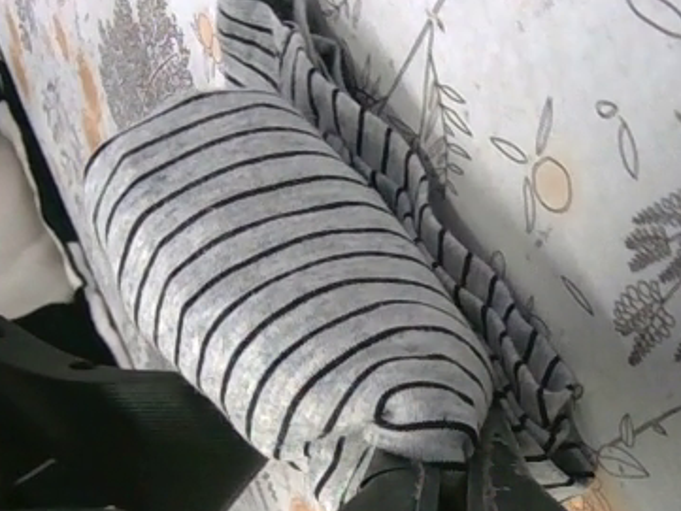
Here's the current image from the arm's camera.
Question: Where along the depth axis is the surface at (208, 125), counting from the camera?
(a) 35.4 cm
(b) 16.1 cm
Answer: b

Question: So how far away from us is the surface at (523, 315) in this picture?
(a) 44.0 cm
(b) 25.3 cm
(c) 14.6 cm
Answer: c

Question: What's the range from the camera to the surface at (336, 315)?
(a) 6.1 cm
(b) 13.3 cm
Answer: b

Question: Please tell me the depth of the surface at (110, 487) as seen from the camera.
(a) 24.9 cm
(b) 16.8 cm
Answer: a

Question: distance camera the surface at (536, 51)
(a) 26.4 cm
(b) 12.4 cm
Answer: b

